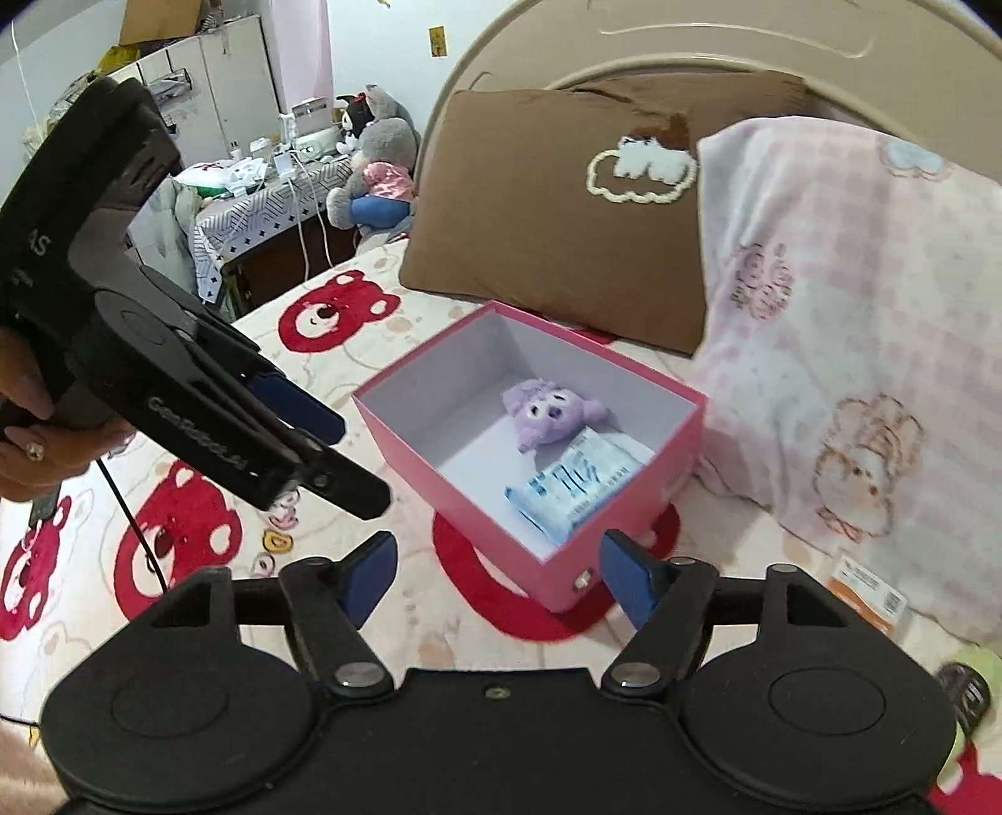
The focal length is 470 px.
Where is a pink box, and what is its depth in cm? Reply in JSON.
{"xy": [433, 411], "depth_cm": 55.2}
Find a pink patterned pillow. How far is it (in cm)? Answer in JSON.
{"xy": [847, 366], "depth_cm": 30.6}
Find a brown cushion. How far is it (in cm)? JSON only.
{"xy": [509, 224], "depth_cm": 61.7}
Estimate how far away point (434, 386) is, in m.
0.538
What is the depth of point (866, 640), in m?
0.051
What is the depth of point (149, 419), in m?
0.103
